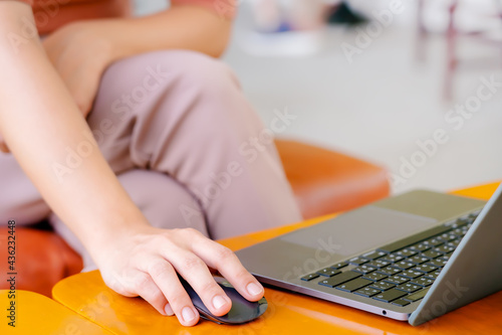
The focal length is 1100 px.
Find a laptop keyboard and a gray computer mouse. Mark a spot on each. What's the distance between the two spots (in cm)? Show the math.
Laptop keyboard: pixel (398, 265), depth ≈ 117.0 cm
Gray computer mouse: pixel (236, 310), depth ≈ 109.2 cm
Offset in the image plane ≈ 17.5 cm
Depth offset = 117.0 − 109.2 = 7.8 cm
Total distance = √(offset in the image plane² + depth offset²) = √(17.5² + 7.8²) = 19.2 cm
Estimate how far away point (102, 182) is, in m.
1.29
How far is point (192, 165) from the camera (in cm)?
156.9
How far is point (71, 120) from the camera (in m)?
1.34
